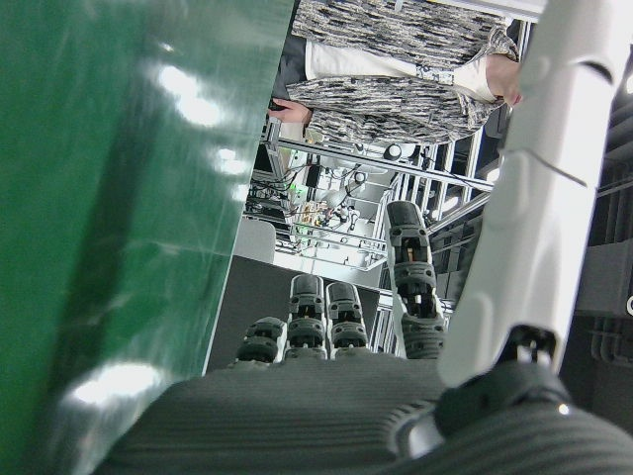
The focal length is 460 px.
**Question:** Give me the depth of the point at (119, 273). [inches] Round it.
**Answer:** 4in

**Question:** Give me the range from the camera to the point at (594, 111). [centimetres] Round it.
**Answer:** 7cm

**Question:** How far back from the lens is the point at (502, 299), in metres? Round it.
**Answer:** 0.07m

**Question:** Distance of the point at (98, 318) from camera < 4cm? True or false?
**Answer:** false

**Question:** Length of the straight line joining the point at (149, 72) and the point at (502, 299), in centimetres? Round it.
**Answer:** 8cm

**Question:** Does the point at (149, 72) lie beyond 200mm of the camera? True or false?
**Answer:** false

